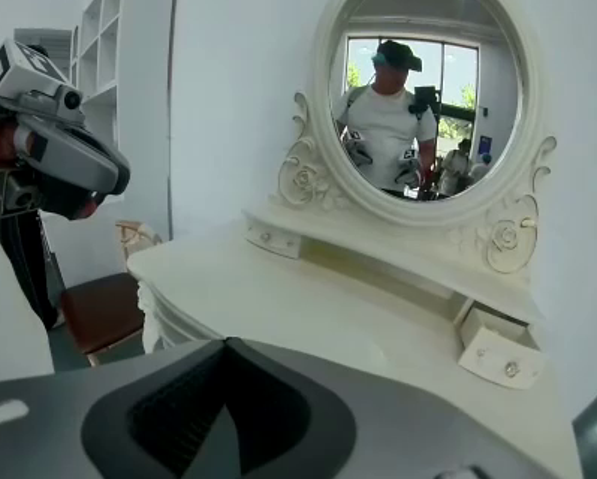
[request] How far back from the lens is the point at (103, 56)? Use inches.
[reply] 25in
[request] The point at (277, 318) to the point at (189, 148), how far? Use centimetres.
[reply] 85cm
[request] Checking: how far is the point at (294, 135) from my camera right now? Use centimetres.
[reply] 65cm
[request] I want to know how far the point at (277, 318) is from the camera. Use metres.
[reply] 0.39m
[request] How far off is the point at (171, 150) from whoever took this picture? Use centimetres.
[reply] 92cm
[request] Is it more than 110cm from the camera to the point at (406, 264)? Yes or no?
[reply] No
